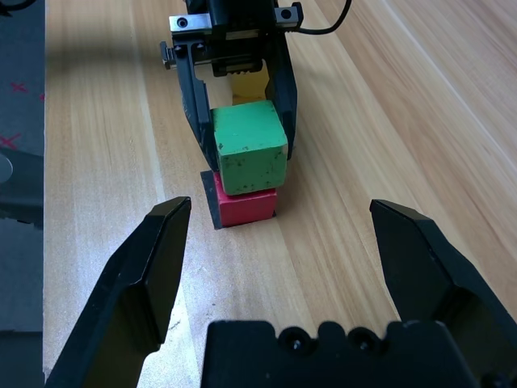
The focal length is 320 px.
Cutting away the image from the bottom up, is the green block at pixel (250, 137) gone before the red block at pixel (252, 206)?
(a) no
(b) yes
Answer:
a
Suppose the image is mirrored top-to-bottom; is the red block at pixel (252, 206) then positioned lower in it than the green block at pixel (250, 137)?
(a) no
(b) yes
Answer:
a
